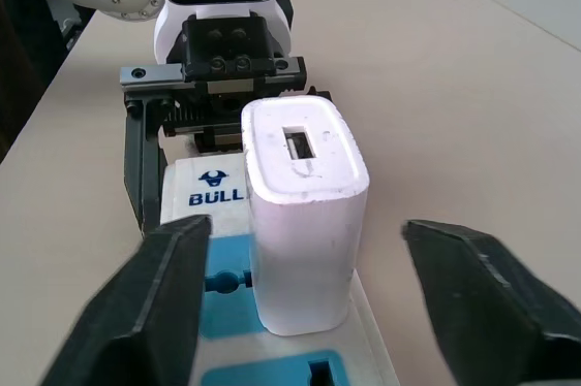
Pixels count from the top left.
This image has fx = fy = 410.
Estimate the white charger's real width, not how big it looks in the image. (Unit: millimetres) Answer in JSON.
Answer:
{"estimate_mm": 27}
Next: overall length of the white charger. (Unit: millimetres) Answer in JSON.
Answer:
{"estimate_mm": 68}
Guess how far the white charger is from the lens. (Unit: millimetres) Answer in JSON.
Answer:
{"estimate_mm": 94}
